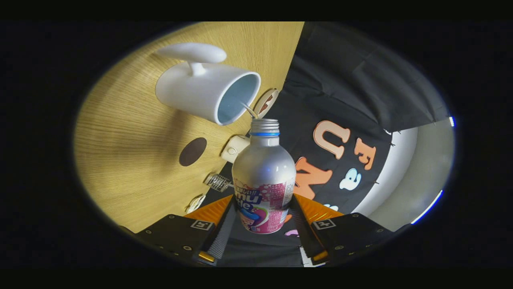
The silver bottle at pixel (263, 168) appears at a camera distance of 10.6 cm.
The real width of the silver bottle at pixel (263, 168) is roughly 6.0 cm.
